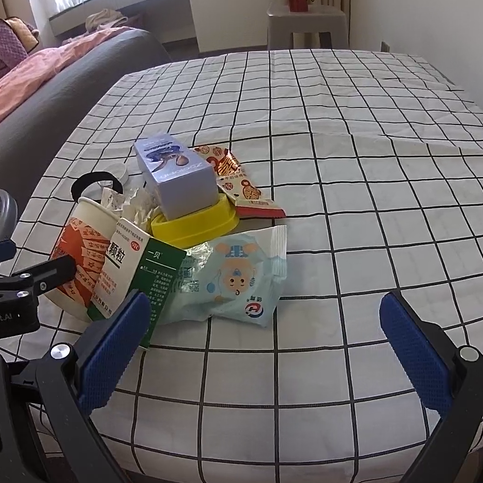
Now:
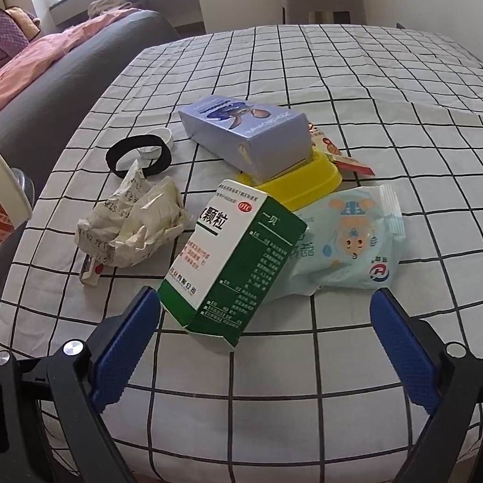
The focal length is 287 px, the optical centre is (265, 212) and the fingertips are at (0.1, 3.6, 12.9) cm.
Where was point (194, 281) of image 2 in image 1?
[109, 304]
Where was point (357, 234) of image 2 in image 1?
[239, 274]
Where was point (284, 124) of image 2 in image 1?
[192, 173]
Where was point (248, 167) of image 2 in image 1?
[163, 207]
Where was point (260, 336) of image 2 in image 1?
[164, 349]
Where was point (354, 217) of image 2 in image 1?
[237, 259]
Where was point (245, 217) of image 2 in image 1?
[136, 255]
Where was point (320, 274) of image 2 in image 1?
[207, 305]
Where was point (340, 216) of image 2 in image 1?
[225, 258]
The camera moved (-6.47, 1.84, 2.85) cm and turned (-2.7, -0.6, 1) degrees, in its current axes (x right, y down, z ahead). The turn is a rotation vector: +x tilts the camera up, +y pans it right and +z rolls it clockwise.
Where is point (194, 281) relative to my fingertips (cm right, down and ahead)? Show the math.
Match in image 1: (109, 304)
Lens distortion: too large to triangulate
Depth ≈ 13.7 cm
Right of the camera ≈ -3.5 cm
Down from the camera ≈ 3.4 cm
Offset = (right, down, depth) − fingertips = (-3.5, 3.4, 13.7) − (0.1, 3.6, 12.9) = (-3.6, -0.2, 0.8) cm
If I closed now, would that point be between the fingertips? maybe
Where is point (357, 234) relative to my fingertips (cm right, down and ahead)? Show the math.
Match in image 1: (239, 274)
Lens distortion: small
Without the rotation = (239, 274) rotated by (2.7, 0.6, -1) degrees = (243, 260)
Shift in x = 243 − 357 = -114 px
Pixels from centre = 243 − 265 = -22 px
Depth = (focal length × move right − pixels from centre × move ahead) / shift = (287 × (-6.47) − (-22) × 2.85) / (-114) = (-1856.89 − (-62.7)) / (-114) = -1794.19 / (-114) = 15.7 cm
Right of the camera ≈ 5.2 cm
Down from the camera ≈ 1.3 cm
Offset = (right, down, depth) − fingertips = (5.2, 1.3, 15.7) − (0.1, 3.6, 12.9) = (5.1, -2.3, 2.8) cm
If I closed now, would that point be between the fingertips? no
